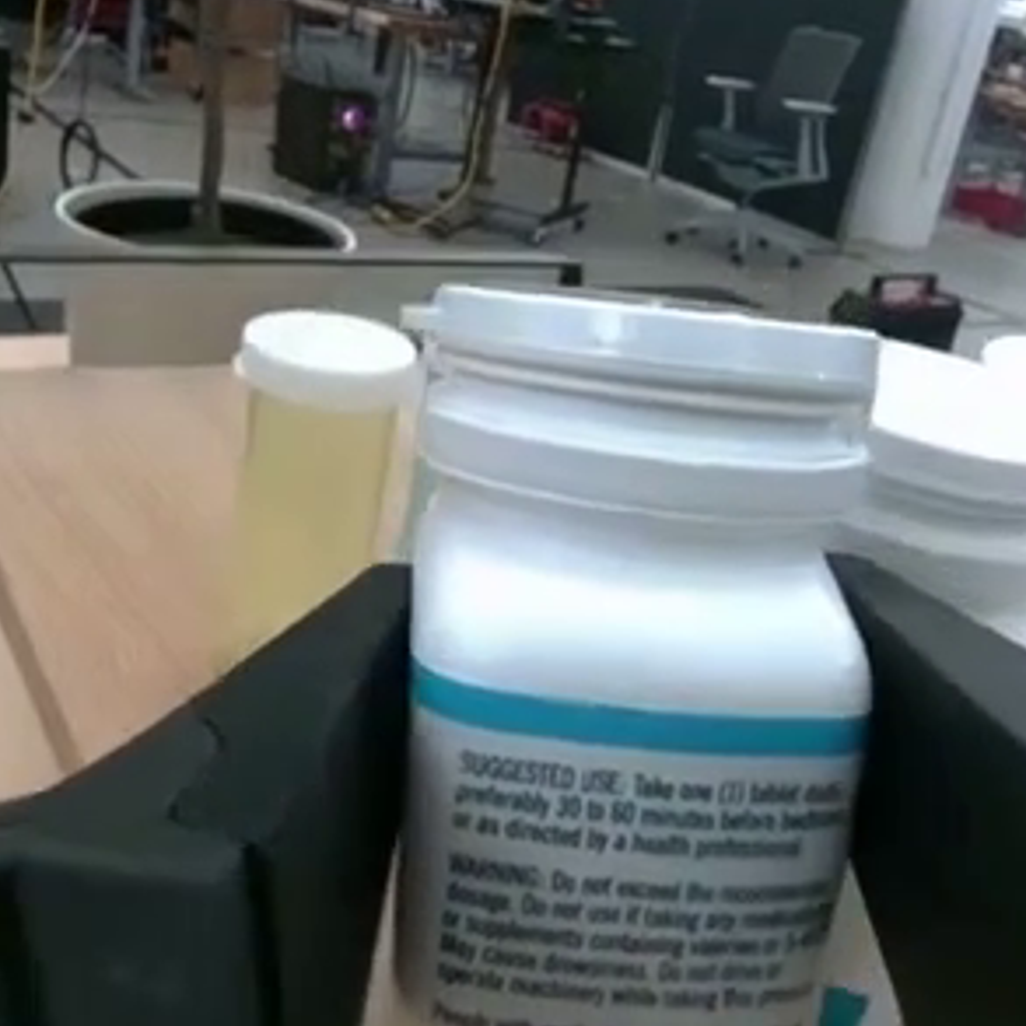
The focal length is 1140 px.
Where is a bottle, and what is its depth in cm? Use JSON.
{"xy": [642, 677], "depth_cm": 8.1}
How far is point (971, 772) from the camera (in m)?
0.072
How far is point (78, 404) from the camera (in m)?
0.302
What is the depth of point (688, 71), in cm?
447.9
